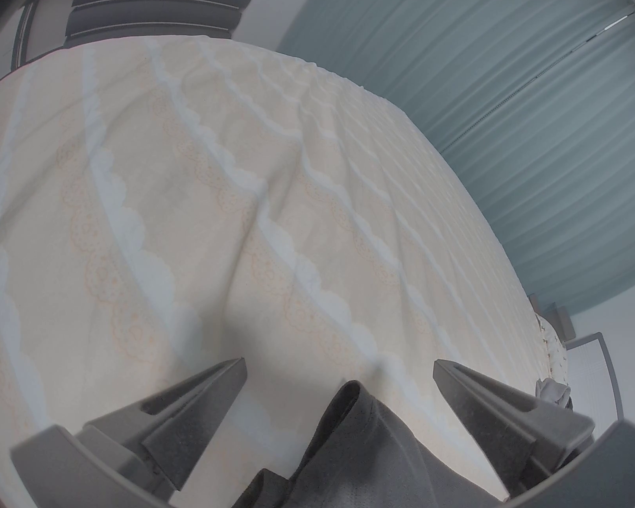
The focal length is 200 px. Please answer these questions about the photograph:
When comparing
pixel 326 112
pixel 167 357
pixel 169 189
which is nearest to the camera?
pixel 167 357

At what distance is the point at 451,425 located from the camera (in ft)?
0.403

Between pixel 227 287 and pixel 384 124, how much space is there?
0.530 m

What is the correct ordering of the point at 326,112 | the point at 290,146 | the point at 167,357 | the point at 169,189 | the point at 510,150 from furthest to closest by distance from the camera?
the point at 510,150, the point at 326,112, the point at 290,146, the point at 169,189, the point at 167,357

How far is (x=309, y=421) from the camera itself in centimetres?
8.2

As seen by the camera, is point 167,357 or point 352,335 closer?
point 167,357

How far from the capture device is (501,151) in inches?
35.98

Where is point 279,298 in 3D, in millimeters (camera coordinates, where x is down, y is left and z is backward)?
(23, 21, -107)

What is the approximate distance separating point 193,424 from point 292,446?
5.1 cm

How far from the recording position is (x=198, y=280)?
88mm

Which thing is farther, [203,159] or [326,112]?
[326,112]

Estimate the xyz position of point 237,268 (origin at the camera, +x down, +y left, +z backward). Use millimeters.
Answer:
(7, 41, -100)

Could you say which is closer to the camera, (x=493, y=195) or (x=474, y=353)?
(x=474, y=353)

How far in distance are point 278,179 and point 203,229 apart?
0.224ft

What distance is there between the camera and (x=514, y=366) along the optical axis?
0.875ft

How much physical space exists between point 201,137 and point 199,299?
12.3 cm

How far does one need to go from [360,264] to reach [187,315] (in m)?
0.115

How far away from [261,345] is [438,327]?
0.168 m

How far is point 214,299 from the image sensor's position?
0.088m

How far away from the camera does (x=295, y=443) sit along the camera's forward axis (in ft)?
0.243

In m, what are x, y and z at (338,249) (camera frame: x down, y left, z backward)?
(-0.003, -0.015, -0.147)

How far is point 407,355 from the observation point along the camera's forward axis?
0.442 feet

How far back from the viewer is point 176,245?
0.090 meters
